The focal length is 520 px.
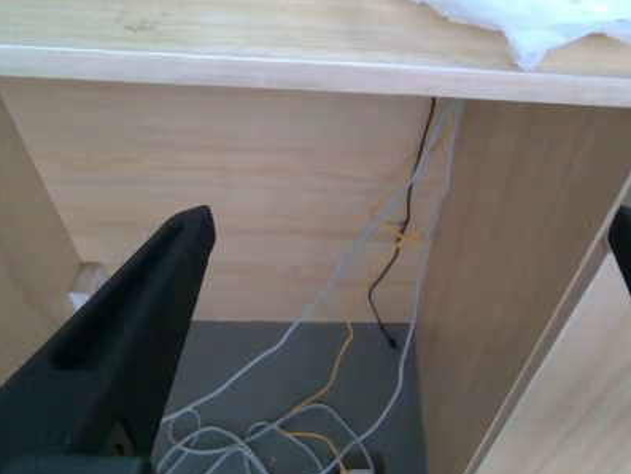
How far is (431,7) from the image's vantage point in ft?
1.15

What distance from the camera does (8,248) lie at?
3.135ft

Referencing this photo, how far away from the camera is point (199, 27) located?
0.32 meters

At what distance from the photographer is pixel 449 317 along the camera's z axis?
0.93 m

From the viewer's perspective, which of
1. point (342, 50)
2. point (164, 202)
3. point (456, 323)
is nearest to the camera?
point (342, 50)

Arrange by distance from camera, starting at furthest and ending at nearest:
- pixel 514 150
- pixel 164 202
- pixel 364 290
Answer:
pixel 364 290
pixel 164 202
pixel 514 150

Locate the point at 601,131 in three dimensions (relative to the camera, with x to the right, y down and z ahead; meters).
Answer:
(0.233, -0.086, 0.407)

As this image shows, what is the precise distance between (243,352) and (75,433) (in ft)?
4.08

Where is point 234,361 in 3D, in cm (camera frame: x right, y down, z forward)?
(-18.7, 29.4, 127.3)

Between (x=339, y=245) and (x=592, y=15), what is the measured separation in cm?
86.3

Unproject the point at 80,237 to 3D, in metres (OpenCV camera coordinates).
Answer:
(-0.486, 0.002, 1.170)

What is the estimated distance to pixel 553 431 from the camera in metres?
0.62

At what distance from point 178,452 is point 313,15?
1.04 metres

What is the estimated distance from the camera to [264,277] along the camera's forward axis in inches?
48.33

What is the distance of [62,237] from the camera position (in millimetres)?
1119

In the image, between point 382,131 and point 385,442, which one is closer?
point 382,131

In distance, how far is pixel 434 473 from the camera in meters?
1.02

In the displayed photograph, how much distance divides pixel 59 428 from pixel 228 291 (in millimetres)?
1212

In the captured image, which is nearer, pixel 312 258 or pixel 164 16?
pixel 164 16

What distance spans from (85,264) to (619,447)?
107.3cm

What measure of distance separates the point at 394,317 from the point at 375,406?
0.23 m

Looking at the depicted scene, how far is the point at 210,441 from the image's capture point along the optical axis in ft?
3.81

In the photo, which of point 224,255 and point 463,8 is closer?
point 463,8
